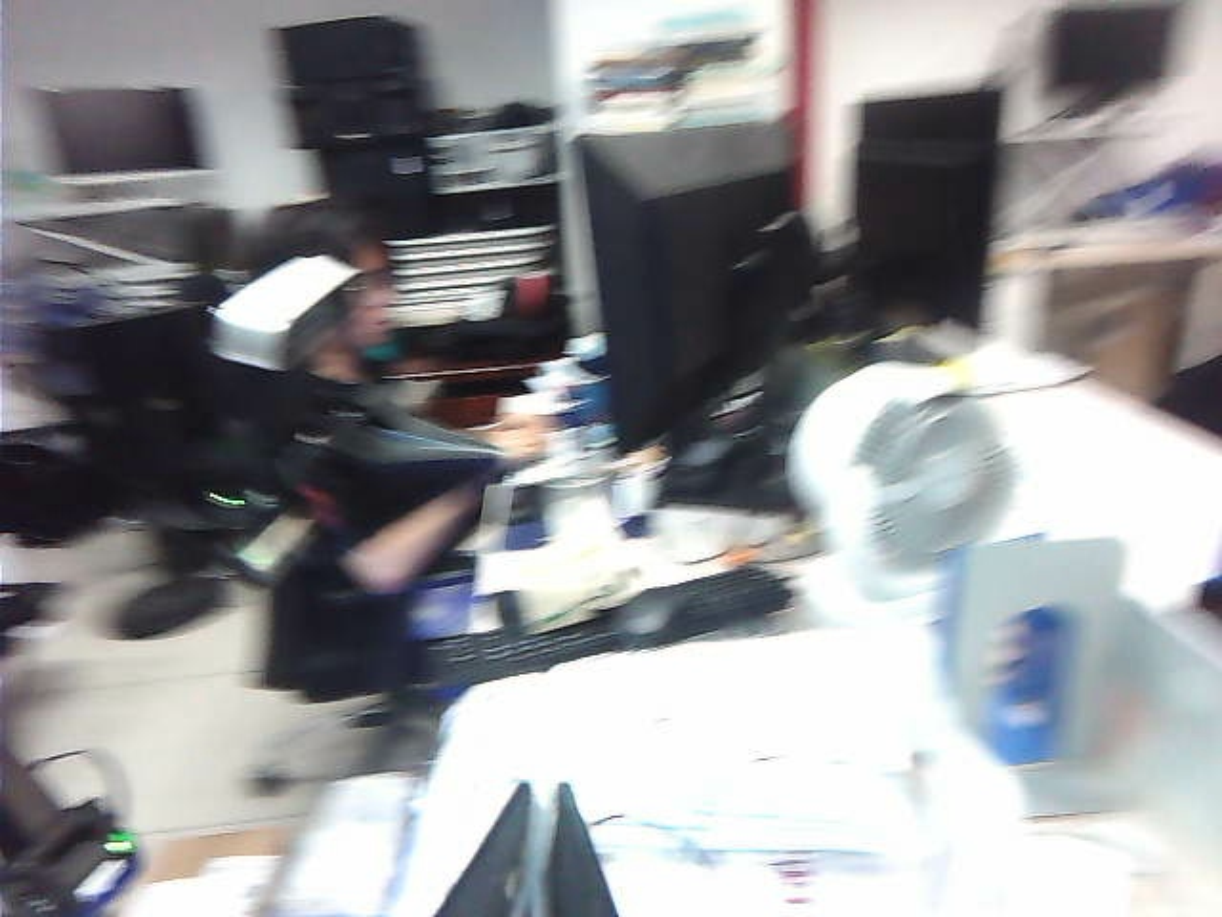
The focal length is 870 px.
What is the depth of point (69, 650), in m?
2.576
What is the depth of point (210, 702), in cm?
226.0
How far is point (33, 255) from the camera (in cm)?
313.1
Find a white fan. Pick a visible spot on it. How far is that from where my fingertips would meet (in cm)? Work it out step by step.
Where the fingertips would meet: at (540, 794), depth ≈ 9.6 cm
White fan: at (902, 467), depth ≈ 90.2 cm
Ahead = object depth − fingertip depth = 90.2 − 9.6 = 80.6 cm
Right of the fingertips ≈ 30.0 cm
Down from the fingertips ≈ -2.5 cm
Total distance = √(ahead² + right² + down²) = √(80.6² + 30.0² + (-2.5)²) = 86.0 cm
